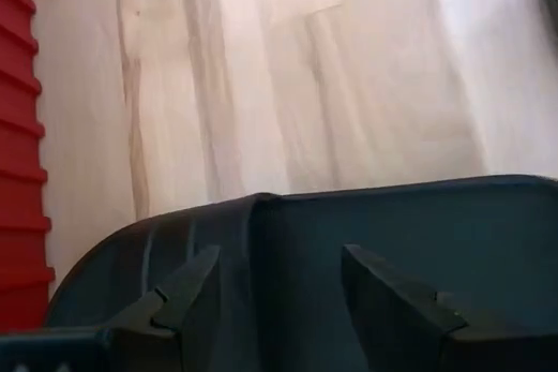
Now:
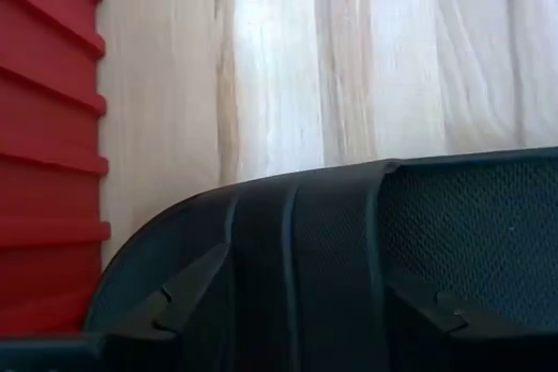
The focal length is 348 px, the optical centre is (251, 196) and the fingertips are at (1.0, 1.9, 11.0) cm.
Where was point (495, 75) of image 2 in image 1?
[315, 136]
